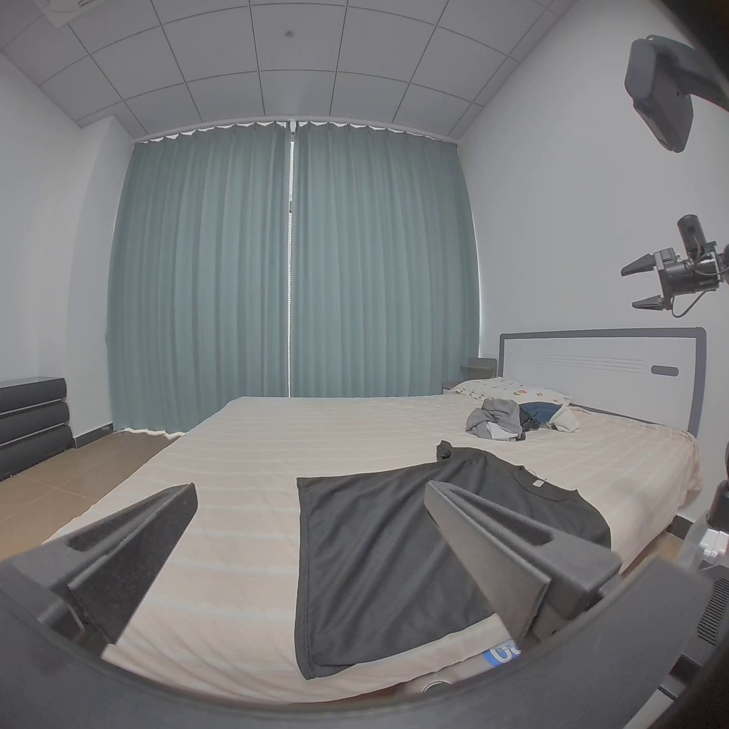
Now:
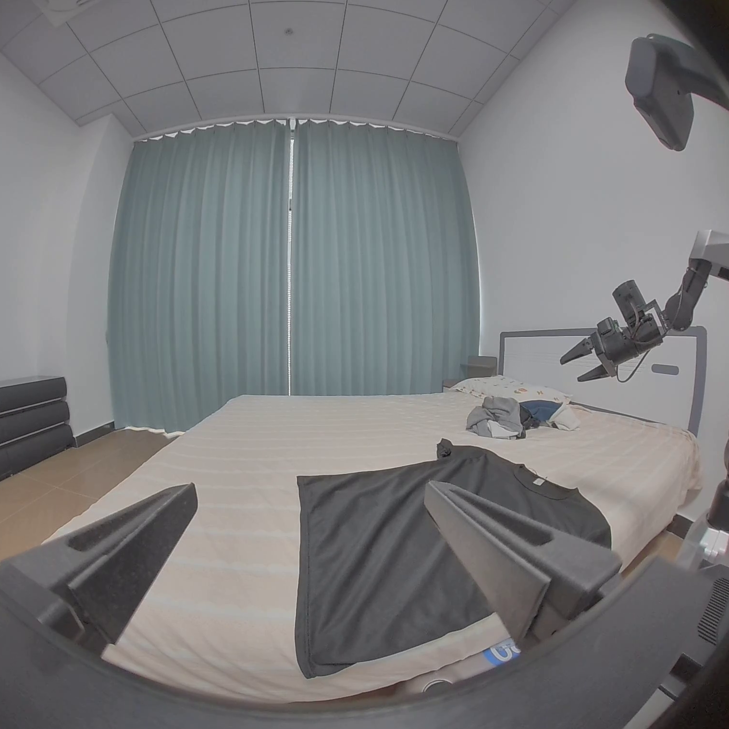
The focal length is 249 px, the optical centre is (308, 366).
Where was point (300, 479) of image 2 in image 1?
[299, 481]
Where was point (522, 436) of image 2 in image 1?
[521, 438]
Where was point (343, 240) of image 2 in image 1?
[343, 242]
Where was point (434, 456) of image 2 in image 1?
[433, 458]
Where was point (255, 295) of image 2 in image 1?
[255, 297]
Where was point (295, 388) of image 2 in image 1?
[295, 390]
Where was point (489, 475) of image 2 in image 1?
[489, 477]
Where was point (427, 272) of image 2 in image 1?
[427, 274]
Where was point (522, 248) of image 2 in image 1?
[521, 250]
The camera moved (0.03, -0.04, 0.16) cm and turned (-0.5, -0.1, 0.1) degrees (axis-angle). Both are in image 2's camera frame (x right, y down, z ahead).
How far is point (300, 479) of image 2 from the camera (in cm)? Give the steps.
In image 1: (299, 481)
Lens distortion: small
Corrected for the turn = (299, 481) rotated by (0.5, 0.1, -0.1) degrees = (300, 478)
Parallax in y = 478 - 479 = -1 px, too small to triangulate
Depth by eye ≈ 55.2 cm
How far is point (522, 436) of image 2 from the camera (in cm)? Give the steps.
In image 1: (521, 438)
Lens distortion: too large to triangulate
Depth by eye ≈ 72.2 cm
